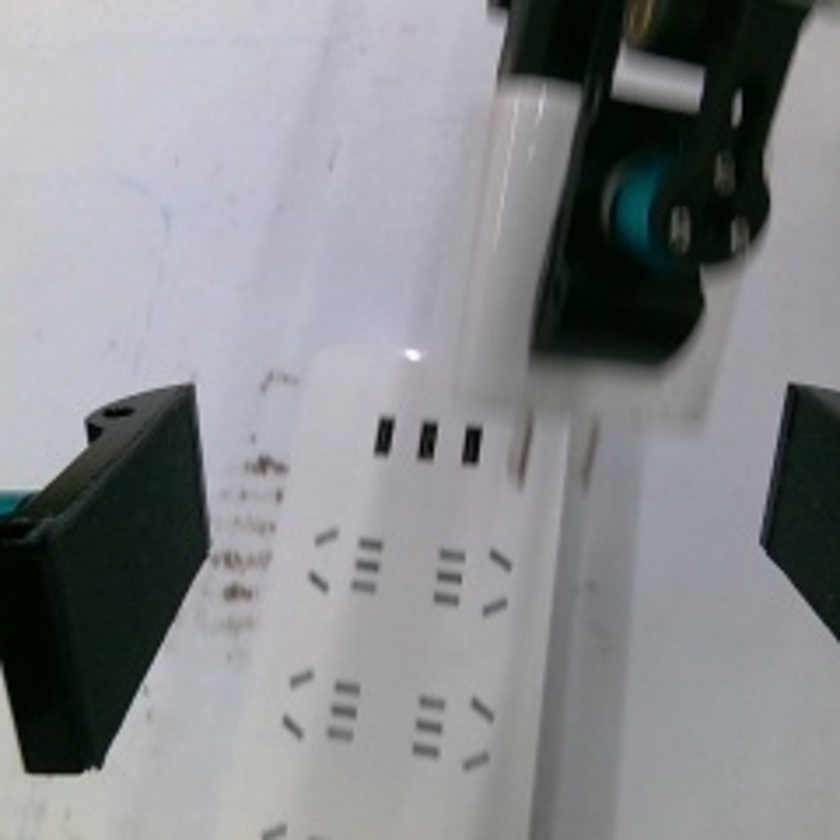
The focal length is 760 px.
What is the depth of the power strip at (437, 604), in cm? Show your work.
True span ~ 8.3 cm
Edge pixels: (271, 587), (546, 616)
Span in pixels = sqrt((546 - 271)**2 + (616 - 587)**2) = 277 px
Depth = focal length * true span / span in pixels = 760 * 8.3 / 277 = 22.8 cm
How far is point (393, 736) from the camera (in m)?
0.215
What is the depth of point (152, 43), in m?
0.345
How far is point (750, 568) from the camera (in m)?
0.239
